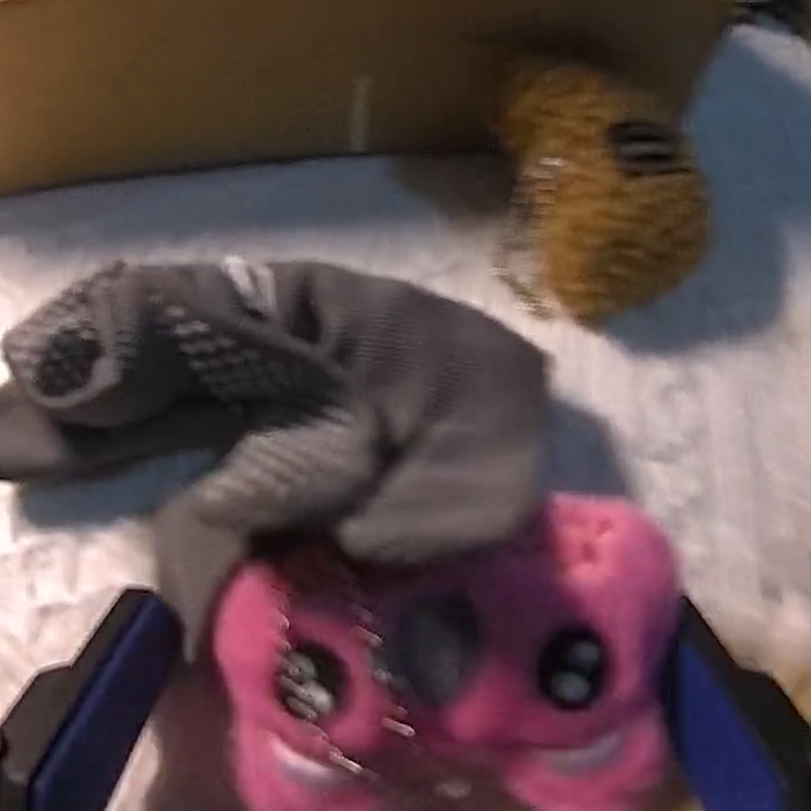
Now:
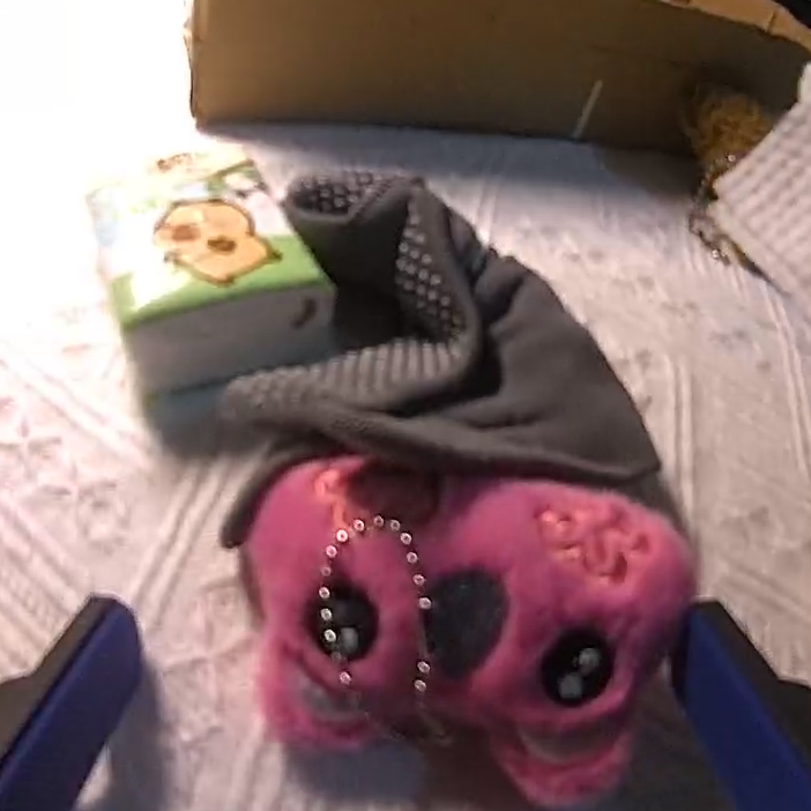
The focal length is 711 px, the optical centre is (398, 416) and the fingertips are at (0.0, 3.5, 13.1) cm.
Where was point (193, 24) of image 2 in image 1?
out of view
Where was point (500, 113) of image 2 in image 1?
[258, 139]
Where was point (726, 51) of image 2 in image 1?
[547, 7]
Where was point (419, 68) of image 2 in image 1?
[156, 102]
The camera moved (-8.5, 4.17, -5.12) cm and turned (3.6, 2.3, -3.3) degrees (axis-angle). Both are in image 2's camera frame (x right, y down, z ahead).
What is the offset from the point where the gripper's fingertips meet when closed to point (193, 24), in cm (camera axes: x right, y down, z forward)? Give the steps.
Match in image 1: out of view, so can't triangulate
Estimated depth ≈ 19.4 cm
Right of the camera ≈ -6.5 cm
Down from the camera ≈ -12.4 cm
Offset = (right, down, depth) - fingertips = (-6.5, -12.4, 19.4) - (0.0, 3.5, 13.1) = (-6.5, -15.9, 6.3) cm
Between the fingers? no
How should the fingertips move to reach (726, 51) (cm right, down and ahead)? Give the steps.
Match in image 1: (547, 7)
Lens distortion: too large to triangulate
Estimated depth ≈ 22.0 cm
Right of the camera ≈ 12.3 cm
Down from the camera ≈ -13.7 cm
Offset = (right, down, depth) - fingertips = (12.3, -13.7, 22.0) - (0.0, 3.5, 13.1) = (12.3, -17.2, 8.9) cm
Between the fingers? no
